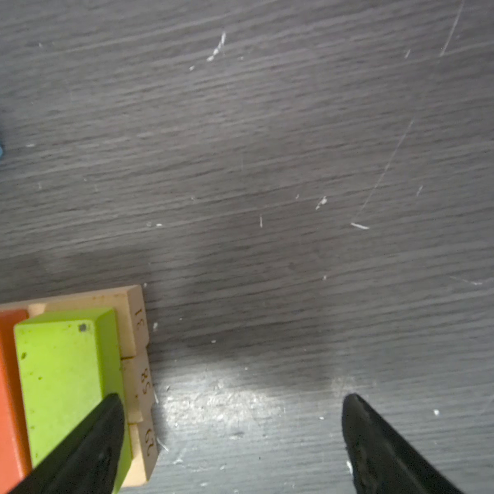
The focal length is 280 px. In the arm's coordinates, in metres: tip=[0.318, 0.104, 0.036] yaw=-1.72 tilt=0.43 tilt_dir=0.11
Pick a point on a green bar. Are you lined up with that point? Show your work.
Green bar: pixel (61, 376)
Where the gripper would land: (241, 369)
Gap right in the picture ≈ -0.058 m
Gap up in the picture ≈ 0.010 m (as if seen from straight overhead; perspective puts the point's pixel below the landing spot)
Picture right, in the arm's axes = (cos(yaw), sin(yaw)) = (cos(-1.72), sin(-1.72)) = (-0.149, -0.989)
Picture up, in the arm's axes = (-sin(yaw), cos(yaw)) = (0.989, -0.149)
Move = gap right · picture right + gap up · picture up = -0.058 · (-0.149, -0.989) + 0.010 · (0.989, -0.149) = (0.019, 0.056) m
Target = tip + move = (0.318, 0.104) + (0.019, 0.056) = (0.337, 0.160) m
Length of the move = √(0.019² + 0.056²) = 0.059 m
Lined up (within 0.02 m)? 0.059 ≥ 0.02, so no
